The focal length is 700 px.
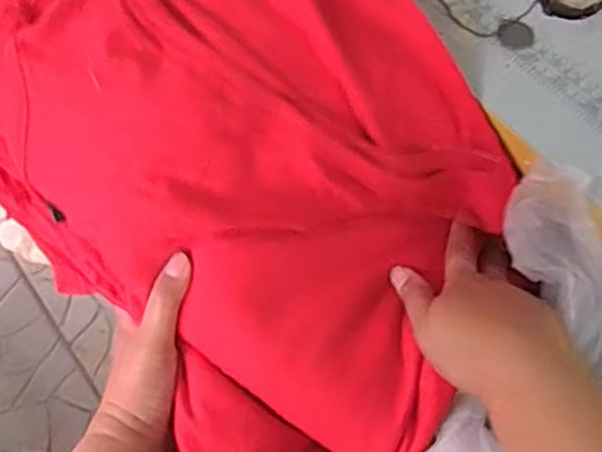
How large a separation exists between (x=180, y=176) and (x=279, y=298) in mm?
95

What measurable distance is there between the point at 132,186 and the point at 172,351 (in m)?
0.104

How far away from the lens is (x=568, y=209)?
0.409m

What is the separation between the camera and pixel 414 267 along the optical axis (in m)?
0.472

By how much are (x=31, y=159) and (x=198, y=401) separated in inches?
6.74

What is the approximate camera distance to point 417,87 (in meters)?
0.429

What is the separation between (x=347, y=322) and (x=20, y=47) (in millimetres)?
244

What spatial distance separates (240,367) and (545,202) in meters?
0.207

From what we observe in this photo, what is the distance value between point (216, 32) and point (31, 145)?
0.405 feet

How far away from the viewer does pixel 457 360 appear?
389 mm

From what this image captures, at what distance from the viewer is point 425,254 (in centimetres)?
47.7

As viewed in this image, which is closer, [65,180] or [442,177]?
[65,180]

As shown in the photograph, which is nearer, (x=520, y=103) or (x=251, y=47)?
(x=251, y=47)

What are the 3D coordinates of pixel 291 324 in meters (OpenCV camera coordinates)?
(-0.005, 0.057, 0.424)

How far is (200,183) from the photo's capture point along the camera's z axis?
1.337ft

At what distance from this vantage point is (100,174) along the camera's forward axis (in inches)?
15.78

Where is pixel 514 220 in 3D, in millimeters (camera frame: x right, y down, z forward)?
(130, -4, 417)

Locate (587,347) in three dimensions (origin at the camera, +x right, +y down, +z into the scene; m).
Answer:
(0.166, 0.069, 0.404)

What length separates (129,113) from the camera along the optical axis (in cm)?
38.3

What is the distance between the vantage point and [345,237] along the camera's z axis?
45.3cm
